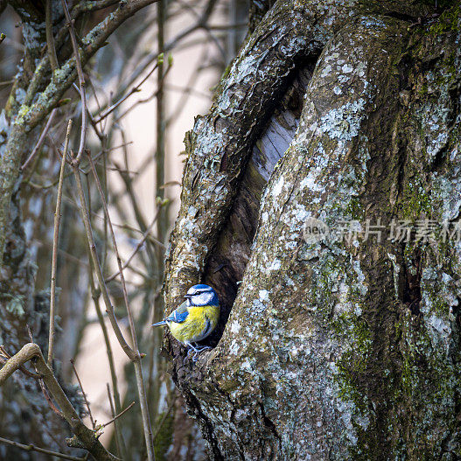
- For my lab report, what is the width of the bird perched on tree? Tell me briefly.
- Maybe 56 mm.
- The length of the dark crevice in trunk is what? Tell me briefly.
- That's around 409 mm.
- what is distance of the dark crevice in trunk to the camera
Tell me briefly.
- Roughly 902 mm from the viewpoint.
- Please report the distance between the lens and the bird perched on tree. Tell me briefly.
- It's 827 mm away.
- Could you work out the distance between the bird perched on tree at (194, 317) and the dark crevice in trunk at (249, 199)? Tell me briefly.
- Looks like 188 mm.
